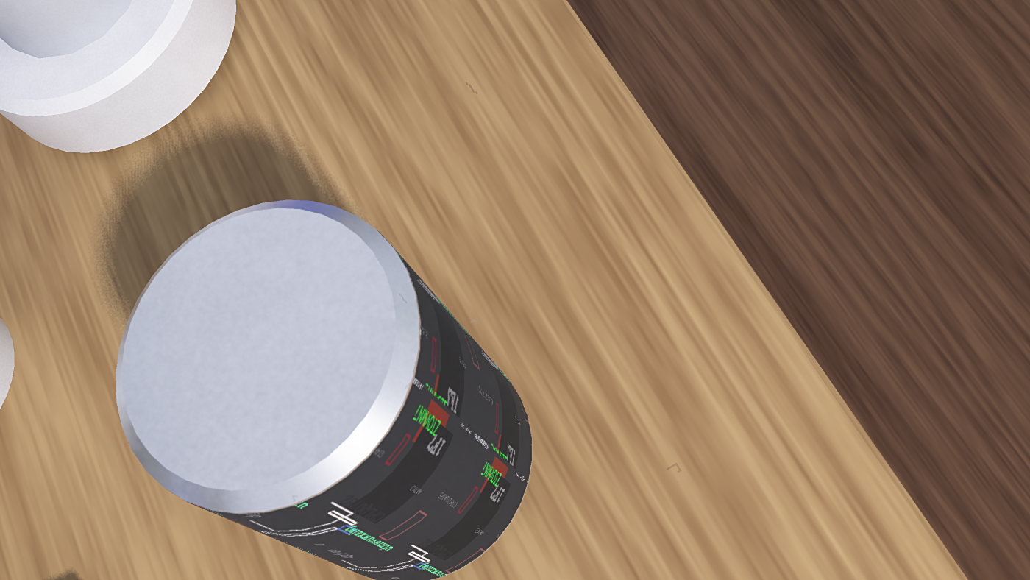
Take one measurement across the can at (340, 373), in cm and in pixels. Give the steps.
Actual span ≈ 7.2 cm
Endpoints: (272, 537), (393, 247)
Span in pixels = √((393 − 272)² + (537 − 247)²) = 314 px
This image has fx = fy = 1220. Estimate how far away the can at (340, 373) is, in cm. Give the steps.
Distance from the camera = focal length × actual span / span in pixels = 1220 × 7.2 / 314 = 28.0 cm
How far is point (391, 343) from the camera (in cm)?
26.2
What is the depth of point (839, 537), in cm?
32.9
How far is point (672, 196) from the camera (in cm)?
37.9
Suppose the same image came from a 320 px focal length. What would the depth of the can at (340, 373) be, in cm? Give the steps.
Distance from the camera = focal length × actual span / span in pixels = 320 × 7.2 / 314 = 7.3 cm
